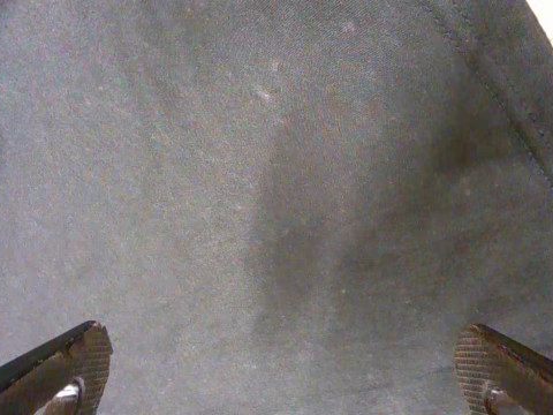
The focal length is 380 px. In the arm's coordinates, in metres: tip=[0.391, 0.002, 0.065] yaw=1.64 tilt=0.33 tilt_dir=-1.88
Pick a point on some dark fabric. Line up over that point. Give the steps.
Dark fabric: pixel (289, 183)
Where the gripper would land: (334, 237)
Error right in the image: about -0.019 m
Error up in the image: about 0.022 m
Image right, in the arm's axes = (cos(yaw), sin(yaw)) = (cos(1.64), sin(1.64)) = (-0.069, 0.998)
Image up, in the arm's axes = (-sin(yaw), cos(yaw)) = (-0.998, -0.069)
Move = error right * image right + error up * image up = -0.019 * (-0.069, 0.998) + 0.022 * (-0.998, -0.069) = (-0.021, -0.020) m
Target = tip + move = (0.391, 0.002) + (-0.021, -0.020) = (0.370, -0.018) m
Length of the move = sqrt((-0.021)^2 + (-0.020)^2) = 0.029 m
Lined up already (within 0.02 m)? 0.029 >= 0.02, so no
